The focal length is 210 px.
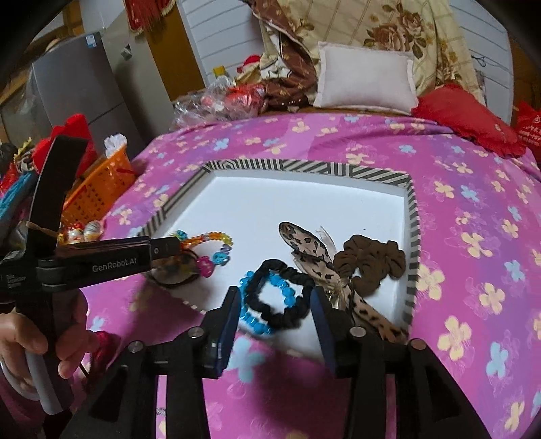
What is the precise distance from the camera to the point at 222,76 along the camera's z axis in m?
0.76

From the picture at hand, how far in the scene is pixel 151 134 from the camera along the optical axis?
4.566ft

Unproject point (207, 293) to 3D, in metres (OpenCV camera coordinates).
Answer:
(-0.070, 0.058, 0.212)

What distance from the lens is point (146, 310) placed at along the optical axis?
0.21 m

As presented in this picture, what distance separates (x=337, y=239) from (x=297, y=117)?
1.542 feet

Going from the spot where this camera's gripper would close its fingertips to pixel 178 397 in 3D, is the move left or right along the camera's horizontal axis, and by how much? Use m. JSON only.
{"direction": "left", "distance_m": 0.029}

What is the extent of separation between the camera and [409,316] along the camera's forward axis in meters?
0.12

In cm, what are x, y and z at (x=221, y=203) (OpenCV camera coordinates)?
(-7.7, -5.6, 31.0)

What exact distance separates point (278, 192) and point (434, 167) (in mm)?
283

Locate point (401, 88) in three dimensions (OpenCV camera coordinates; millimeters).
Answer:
(476, -557, 501)

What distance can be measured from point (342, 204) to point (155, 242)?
216mm

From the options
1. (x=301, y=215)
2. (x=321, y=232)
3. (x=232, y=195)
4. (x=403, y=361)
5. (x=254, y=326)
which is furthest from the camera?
(x=232, y=195)

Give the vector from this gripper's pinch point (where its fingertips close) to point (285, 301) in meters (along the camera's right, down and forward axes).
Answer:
(0.011, 0.018, 0.050)

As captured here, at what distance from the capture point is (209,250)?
25.2 centimetres

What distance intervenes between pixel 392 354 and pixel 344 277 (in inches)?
4.04

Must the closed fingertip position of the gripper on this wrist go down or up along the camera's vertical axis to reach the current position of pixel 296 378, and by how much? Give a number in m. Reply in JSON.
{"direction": "down", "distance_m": 0.075}

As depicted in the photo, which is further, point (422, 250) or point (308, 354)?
point (422, 250)

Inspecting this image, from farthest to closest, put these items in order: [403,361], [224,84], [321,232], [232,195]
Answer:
[224,84], [232,195], [321,232], [403,361]

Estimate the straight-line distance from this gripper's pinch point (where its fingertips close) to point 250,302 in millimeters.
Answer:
62

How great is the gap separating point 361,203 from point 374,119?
1.118 feet

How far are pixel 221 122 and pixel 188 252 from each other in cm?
65.7

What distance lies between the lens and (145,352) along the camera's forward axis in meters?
0.06

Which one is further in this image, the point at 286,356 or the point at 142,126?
the point at 142,126

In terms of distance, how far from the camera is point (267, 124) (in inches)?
21.07

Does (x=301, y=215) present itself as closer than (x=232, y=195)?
Yes

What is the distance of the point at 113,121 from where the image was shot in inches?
34.49

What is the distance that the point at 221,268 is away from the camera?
22.9cm
